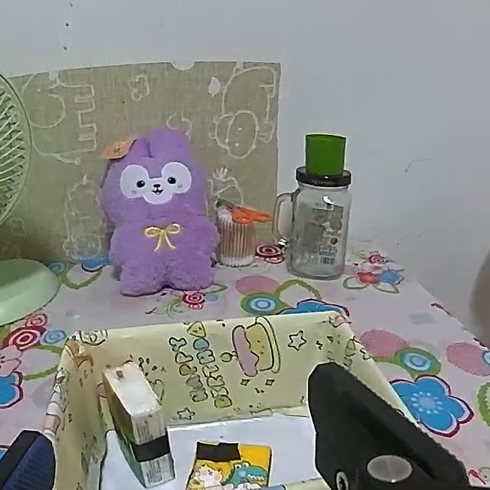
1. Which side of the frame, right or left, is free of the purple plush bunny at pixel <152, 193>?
Right.
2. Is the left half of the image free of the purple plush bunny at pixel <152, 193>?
No.
